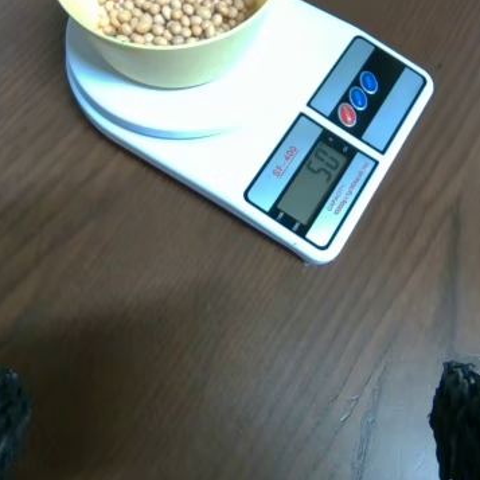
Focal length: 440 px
Check which of the bowl at <167, 66> and the display at <319, 174> is farther from the camera.
The display.
